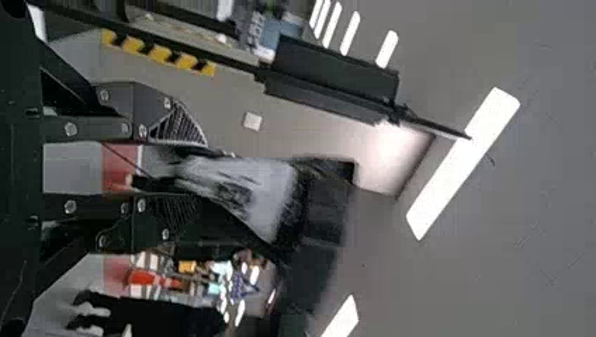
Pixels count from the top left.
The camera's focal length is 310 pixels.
For this image, is the camera closer to pixel 104,31 or not, when compared with pixel 96,24? (Y/N)
N.

How far would I have to move to get from pixel 575,127 to pixel 96,24 in a straight line? Roughly is fine.
239 cm.

How far does the camera sit from pixel 94,160? Roughly is fine.
249 cm.

